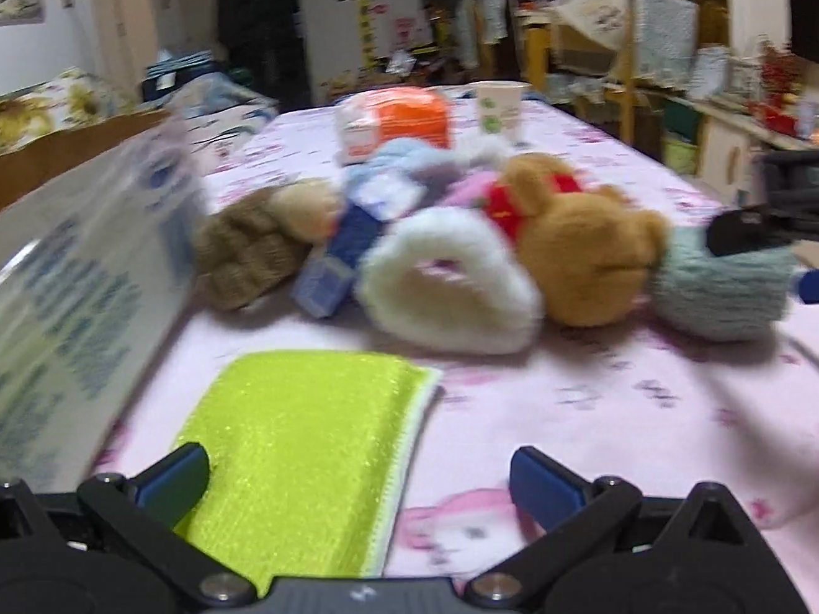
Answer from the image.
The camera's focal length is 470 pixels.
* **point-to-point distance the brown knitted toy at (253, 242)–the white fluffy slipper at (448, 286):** 0.100 meters
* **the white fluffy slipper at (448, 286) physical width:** 0.073 meters
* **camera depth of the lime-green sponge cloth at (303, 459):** 0.138 meters
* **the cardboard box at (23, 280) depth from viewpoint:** 0.121 meters
